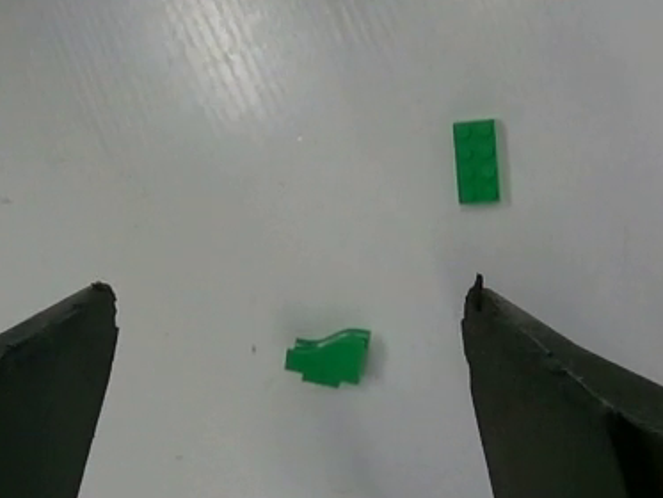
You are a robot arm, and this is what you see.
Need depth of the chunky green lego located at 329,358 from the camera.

roughly 11.4 in

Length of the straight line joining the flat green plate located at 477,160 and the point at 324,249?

roughly 2.9 in

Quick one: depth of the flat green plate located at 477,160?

roughly 10.5 in

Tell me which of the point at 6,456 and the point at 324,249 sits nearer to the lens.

the point at 6,456

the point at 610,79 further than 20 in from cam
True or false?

false

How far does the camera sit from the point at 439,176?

roughly 11.0 in

